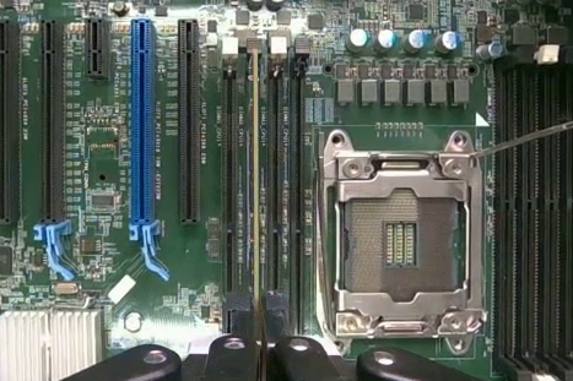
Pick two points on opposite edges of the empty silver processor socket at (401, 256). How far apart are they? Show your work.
Actual size ≈ 8.4 cm
Opposite edges: (401, 152), (401, 337)
Apparent size = 337 - 152 = 185 px
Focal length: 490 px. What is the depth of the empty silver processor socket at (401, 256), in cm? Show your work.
Distance = focal length × actual size / apparent size = 490 × 8.4 / 185 = 22.2 cm
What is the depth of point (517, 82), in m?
0.220
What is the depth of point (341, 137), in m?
0.220
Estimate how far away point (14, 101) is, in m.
0.218
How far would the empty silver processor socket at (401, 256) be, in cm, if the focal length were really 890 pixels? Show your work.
Distance = focal length × actual size / apparent size = 890 × 8.4 / 185 = 40.4 cm
